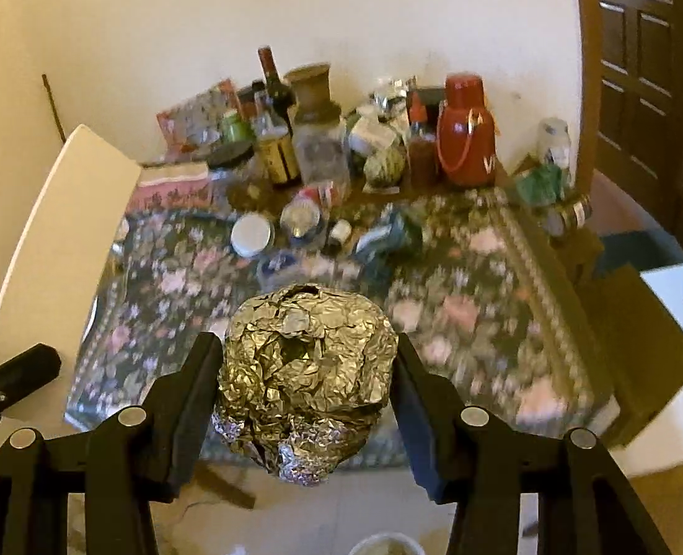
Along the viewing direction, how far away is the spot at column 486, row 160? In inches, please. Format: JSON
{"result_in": 23.4}
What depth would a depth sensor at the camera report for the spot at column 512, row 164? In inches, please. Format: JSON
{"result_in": 38.1}
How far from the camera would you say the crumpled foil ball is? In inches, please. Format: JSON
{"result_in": 3.9}
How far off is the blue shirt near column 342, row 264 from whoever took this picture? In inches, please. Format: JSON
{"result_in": null}
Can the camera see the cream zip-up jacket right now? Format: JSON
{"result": false}
